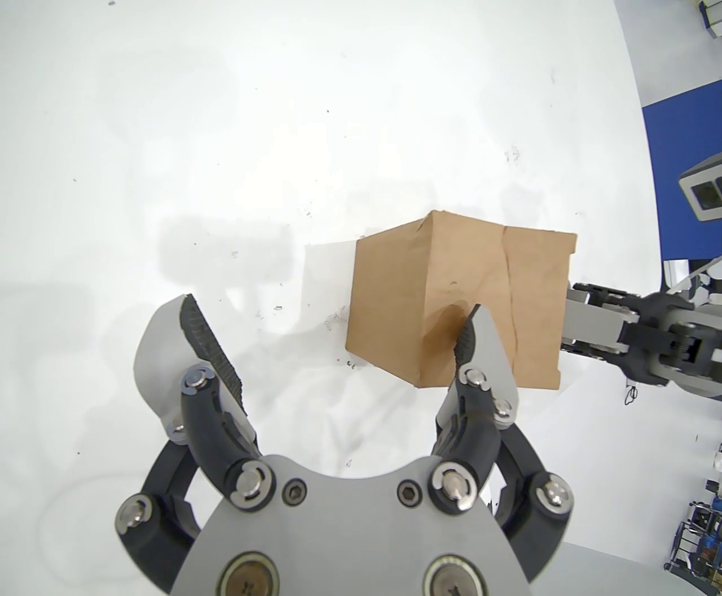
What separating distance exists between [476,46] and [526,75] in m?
0.076

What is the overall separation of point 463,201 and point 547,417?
27.6cm

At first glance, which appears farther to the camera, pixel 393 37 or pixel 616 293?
pixel 393 37

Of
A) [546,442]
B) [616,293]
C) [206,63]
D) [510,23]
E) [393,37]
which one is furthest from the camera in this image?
[546,442]

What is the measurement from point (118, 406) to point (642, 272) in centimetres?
67.8

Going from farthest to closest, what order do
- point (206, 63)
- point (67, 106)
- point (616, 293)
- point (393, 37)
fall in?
point (393, 37) → point (616, 293) → point (206, 63) → point (67, 106)

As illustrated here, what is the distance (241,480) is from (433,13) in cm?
34.1

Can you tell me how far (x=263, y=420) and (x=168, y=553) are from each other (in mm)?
109

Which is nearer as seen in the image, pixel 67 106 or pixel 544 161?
pixel 67 106

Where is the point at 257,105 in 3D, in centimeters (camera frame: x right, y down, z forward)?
(-5.7, -12.1, 15.9)

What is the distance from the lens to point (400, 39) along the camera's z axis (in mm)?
201

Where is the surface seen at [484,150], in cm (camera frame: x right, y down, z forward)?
(12.4, -14.3, 24.4)

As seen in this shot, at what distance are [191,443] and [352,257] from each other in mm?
146

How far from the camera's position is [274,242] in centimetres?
16.6

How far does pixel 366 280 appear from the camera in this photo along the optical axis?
17.0 centimetres

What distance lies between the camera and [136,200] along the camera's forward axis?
0.440 feet

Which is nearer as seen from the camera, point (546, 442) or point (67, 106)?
point (67, 106)

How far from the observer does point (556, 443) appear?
0.335 meters

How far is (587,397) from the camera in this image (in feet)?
1.200

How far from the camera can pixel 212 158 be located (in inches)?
5.90

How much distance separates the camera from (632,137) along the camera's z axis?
0.388m

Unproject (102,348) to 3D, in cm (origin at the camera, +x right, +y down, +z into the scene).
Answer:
(-12.4, 2.2, 12.8)

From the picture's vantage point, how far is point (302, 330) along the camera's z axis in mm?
176
